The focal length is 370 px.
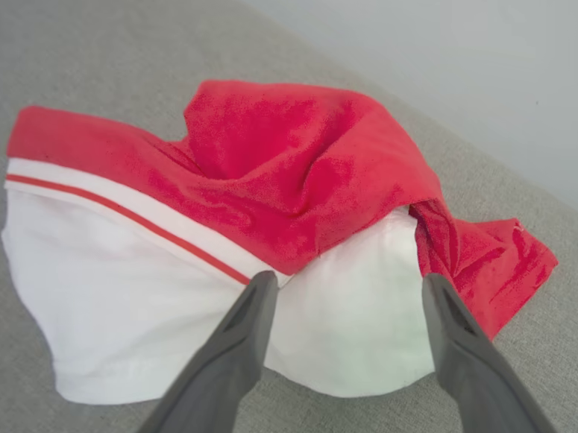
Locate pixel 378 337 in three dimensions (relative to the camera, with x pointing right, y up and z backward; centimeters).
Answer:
(3.8, -5.2, -15.1)

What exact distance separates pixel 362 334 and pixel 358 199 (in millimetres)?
60

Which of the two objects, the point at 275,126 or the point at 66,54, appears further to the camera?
the point at 66,54

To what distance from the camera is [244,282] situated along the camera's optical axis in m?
0.164

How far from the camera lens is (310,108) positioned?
0.626 ft

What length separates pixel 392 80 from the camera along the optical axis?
1.700 feet

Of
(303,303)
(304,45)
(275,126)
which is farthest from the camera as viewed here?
(304,45)

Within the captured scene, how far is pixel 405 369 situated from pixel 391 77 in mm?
462

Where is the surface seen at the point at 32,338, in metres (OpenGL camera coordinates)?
(-0.130, -0.063, -0.198)

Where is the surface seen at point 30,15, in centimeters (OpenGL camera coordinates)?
(-20.5, 16.0, -32.8)

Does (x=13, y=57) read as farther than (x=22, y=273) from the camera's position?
Yes

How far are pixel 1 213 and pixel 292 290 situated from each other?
181 millimetres

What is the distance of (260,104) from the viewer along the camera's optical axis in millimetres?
188

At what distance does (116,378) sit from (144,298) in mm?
33

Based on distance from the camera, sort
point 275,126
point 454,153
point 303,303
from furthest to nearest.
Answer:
1. point 454,153
2. point 275,126
3. point 303,303

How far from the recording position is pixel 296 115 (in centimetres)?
18.9

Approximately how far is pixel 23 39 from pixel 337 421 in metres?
0.353

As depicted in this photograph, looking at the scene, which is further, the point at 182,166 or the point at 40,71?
the point at 40,71

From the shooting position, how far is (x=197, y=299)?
0.539 feet

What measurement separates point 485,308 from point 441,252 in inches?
2.41

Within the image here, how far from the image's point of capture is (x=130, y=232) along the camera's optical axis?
0.179 meters

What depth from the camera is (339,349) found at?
0.515 ft

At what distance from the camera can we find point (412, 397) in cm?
18.2
